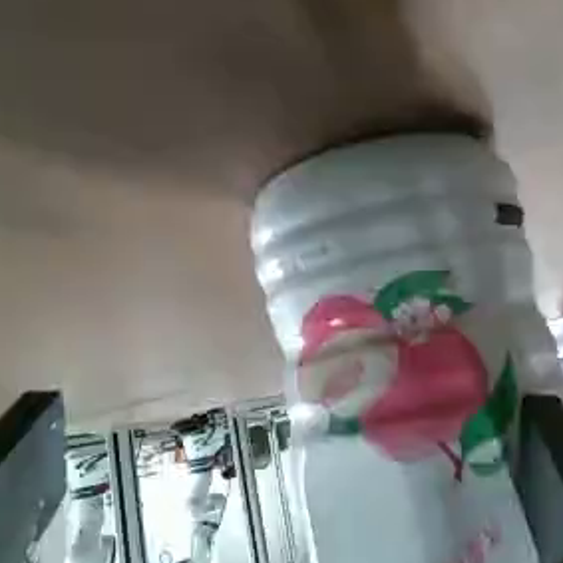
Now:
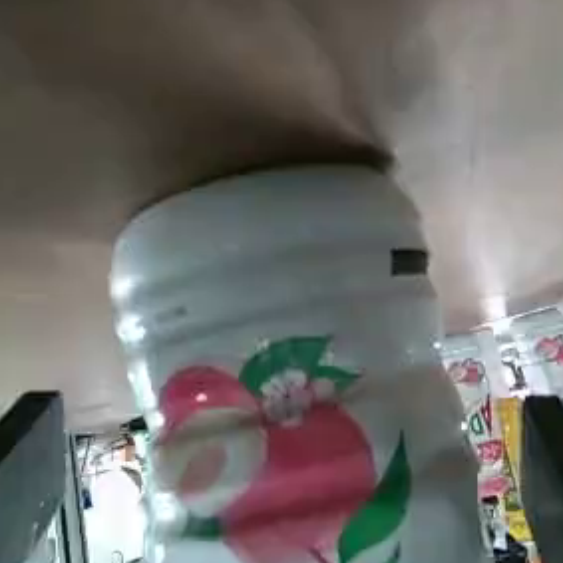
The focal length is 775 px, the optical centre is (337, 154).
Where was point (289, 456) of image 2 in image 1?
[417, 367]
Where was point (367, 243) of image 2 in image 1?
[474, 196]
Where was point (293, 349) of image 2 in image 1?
[418, 280]
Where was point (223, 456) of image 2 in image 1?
[361, 367]
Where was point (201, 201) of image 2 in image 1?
[338, 161]
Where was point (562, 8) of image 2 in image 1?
out of view
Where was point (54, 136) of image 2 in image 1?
[243, 97]
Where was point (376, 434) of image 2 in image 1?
[488, 353]
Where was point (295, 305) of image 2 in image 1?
[419, 245]
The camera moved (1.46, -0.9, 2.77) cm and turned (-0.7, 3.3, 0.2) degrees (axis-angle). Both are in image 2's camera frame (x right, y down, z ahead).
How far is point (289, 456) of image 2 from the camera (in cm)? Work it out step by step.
In image 1: (417, 367)
Lens distortion: small
Corrected for the turn = (417, 367) rotated by (0.7, -3.3, -0.2) degrees = (373, 356)
Disparity in y = 356 - 456 = -100 px
Pixels from centre = 356 - 154 = 202 px
Depth = (focal length * move down - pixels from centre * move ahead) / disparity = (775 * (-0.9) - 202 * 2.77) / (-100) = (-697.5 - 559.54) / (-100) = -1257.04 / (-100) = 12.6 cm
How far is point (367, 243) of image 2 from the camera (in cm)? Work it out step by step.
In image 1: (474, 196)
Lens distortion: small
Corrected for the turn = (474, 196) rotated by (0.7, -3.3, -0.2) degrees = (428, 186)
Disparity in x = 428 - 367 = 61 px
Pixels from centre = 428 - 337 = 91 px
Depth = (focal length * move right - pixels from centre * move ahead) / disparity = (775 * 1.46 - 91 * 2.77) / 61 = (1131.5 - 252.07) / 61 = 879.43 / 61 = 14.4 cm
